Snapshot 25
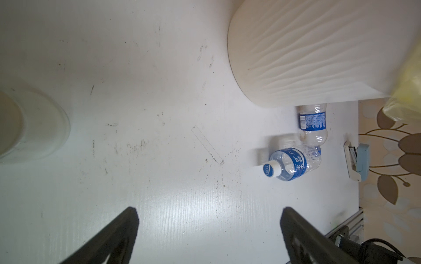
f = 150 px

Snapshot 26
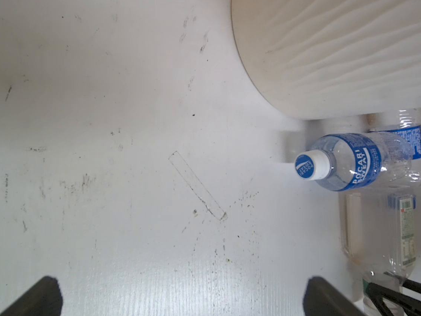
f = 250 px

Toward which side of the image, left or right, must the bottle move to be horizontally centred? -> left
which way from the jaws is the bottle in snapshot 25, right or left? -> right
